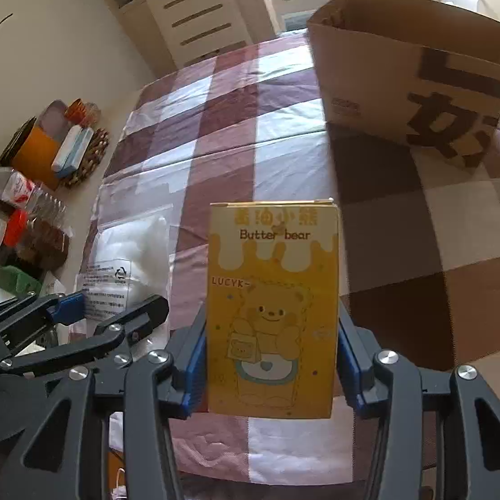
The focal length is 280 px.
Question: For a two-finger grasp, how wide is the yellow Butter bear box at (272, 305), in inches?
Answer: Approx. 1.8 in

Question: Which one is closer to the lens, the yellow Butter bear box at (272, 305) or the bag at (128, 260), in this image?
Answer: The yellow Butter bear box

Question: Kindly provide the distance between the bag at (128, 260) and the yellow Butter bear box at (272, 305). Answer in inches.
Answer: Approx. 4.1 in

